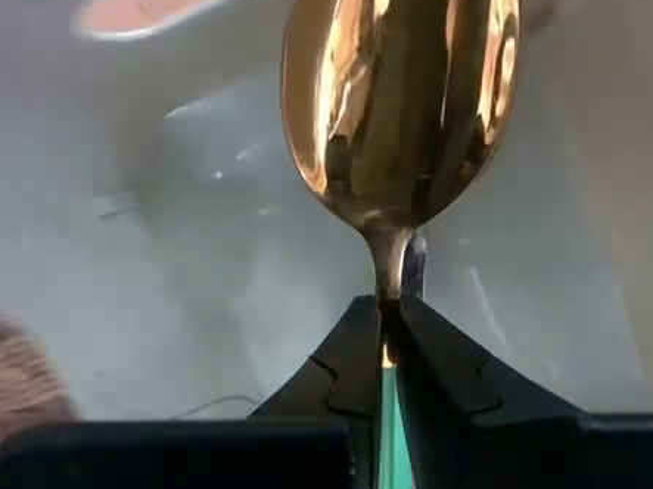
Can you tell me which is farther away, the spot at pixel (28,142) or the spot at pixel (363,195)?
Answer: spot at pixel (28,142)
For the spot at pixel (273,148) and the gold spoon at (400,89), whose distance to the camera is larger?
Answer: spot at pixel (273,148)
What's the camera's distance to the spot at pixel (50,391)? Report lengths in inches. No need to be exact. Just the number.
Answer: 6
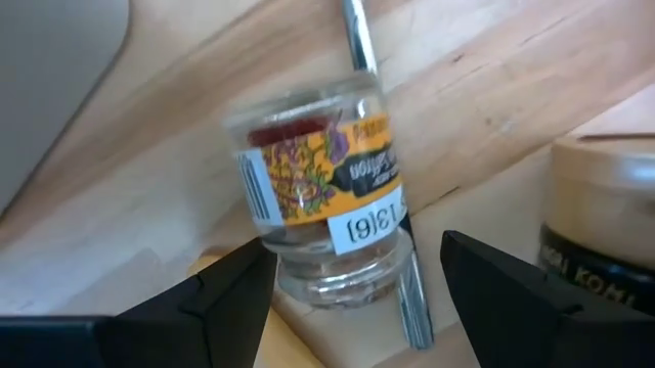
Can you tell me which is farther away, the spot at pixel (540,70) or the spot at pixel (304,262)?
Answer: spot at pixel (540,70)
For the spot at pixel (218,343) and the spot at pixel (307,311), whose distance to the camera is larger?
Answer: spot at pixel (307,311)
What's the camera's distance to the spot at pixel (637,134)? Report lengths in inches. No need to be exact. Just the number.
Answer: 4
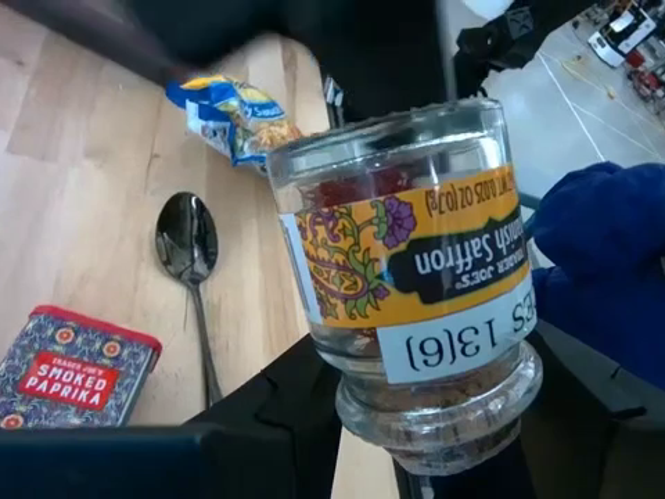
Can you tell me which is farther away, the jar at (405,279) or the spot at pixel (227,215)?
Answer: spot at pixel (227,215)
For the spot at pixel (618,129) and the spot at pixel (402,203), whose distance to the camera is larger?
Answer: spot at pixel (618,129)
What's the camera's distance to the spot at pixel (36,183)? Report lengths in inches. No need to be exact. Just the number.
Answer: 13
